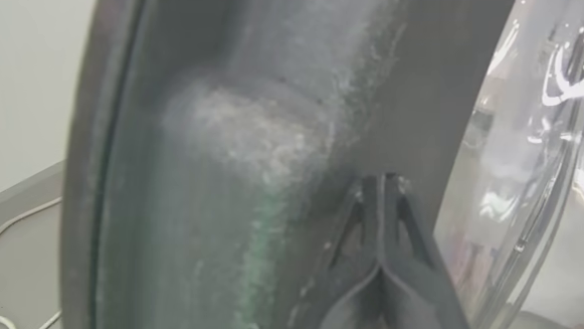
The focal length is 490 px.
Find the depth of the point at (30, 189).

993 mm

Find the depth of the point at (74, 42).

891 mm

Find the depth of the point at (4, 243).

958 mm

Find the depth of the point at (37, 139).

922 mm

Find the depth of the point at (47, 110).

917 mm

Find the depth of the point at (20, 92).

867 mm

